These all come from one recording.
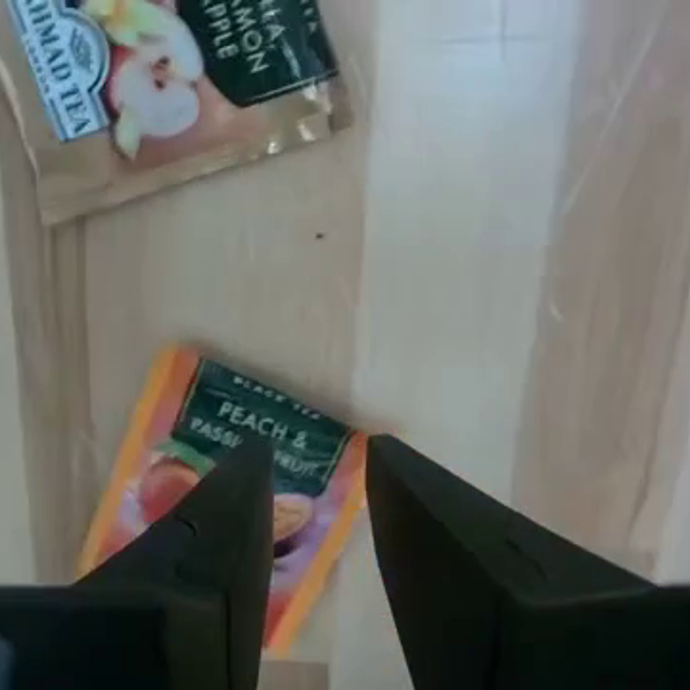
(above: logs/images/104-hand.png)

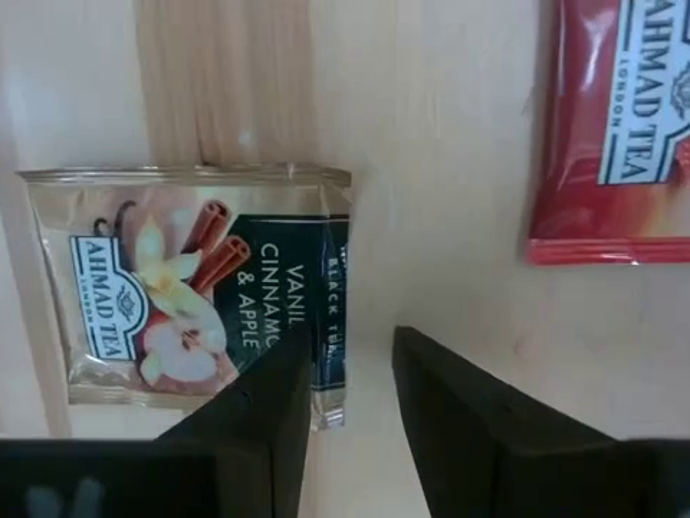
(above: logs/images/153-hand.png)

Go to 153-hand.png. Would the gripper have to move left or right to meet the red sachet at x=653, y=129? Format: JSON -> {"answer": "right"}
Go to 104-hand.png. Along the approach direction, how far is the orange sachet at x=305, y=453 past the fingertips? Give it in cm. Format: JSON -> {"answer_cm": 4.6}
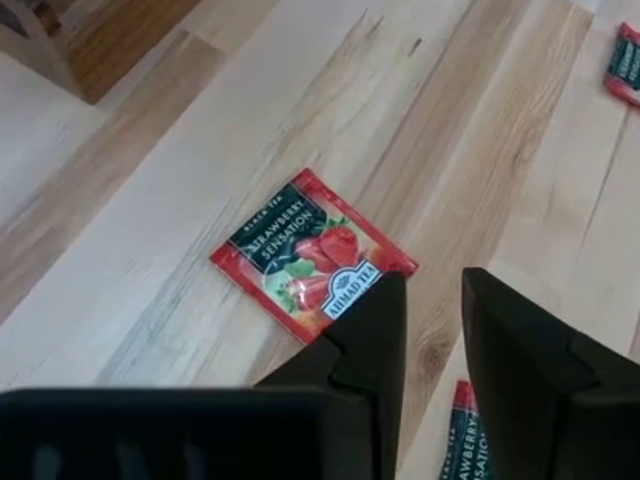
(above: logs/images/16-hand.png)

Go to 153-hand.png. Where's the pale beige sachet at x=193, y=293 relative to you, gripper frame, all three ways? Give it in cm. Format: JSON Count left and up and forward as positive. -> {"left_cm": 3.8, "up_cm": 1.0, "forward_cm": 0.5}
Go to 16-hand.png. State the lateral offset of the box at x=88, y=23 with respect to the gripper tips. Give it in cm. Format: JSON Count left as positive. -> {"left_cm": 14.0}
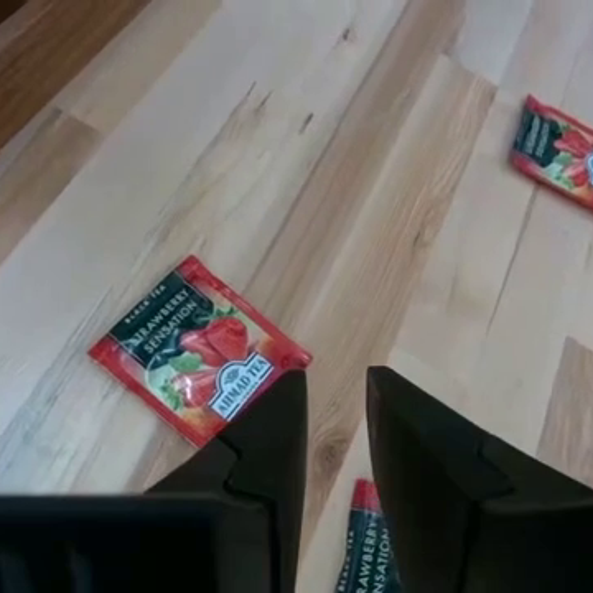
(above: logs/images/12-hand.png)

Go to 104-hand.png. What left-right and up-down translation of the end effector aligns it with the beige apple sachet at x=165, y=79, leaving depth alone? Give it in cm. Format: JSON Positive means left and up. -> {"left_cm": 3.2, "up_cm": 6.3}
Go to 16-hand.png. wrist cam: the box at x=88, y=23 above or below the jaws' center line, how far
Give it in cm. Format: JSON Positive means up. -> {"up_cm": 5.7}
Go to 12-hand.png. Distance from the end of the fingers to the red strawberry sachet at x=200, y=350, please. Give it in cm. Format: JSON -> {"answer_cm": 13.8}
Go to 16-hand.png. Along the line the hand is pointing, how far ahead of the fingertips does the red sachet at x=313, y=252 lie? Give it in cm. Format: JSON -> {"answer_cm": 12.1}
